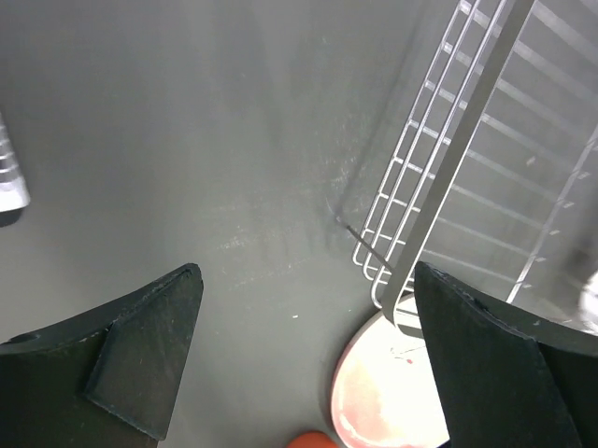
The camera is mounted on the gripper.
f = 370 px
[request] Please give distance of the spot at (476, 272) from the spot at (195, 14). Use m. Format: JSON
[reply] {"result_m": 0.345}
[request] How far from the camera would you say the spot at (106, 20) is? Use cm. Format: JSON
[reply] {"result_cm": 21.8}
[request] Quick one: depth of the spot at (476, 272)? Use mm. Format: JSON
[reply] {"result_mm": 380}
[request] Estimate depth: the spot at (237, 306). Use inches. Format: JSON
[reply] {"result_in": 11.9}
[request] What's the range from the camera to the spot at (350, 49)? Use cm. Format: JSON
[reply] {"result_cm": 27.0}
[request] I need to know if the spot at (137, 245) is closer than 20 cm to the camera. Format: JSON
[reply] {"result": false}
